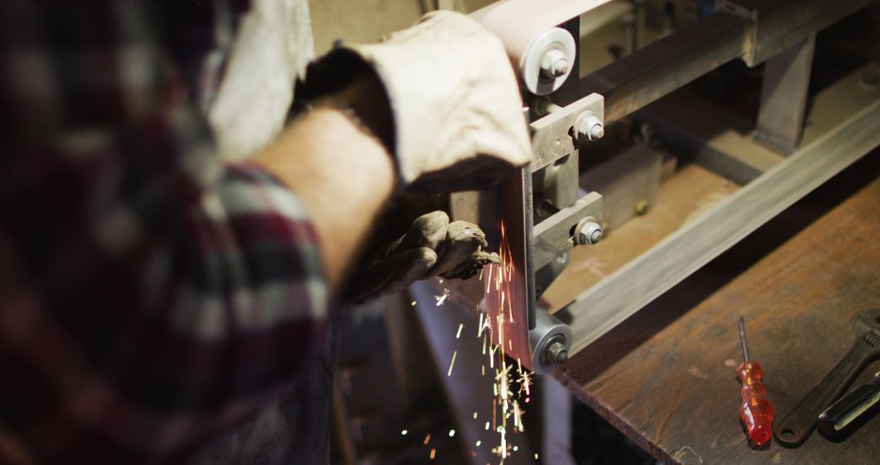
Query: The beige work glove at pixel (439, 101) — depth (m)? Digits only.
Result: 1.053
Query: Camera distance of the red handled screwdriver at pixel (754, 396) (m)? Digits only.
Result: 1.412
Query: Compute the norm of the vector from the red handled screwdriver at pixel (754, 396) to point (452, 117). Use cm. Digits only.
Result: 55.9
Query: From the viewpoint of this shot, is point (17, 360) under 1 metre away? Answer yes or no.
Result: yes
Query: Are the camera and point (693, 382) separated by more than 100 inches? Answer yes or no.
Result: no
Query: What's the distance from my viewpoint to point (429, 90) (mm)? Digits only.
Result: 1046
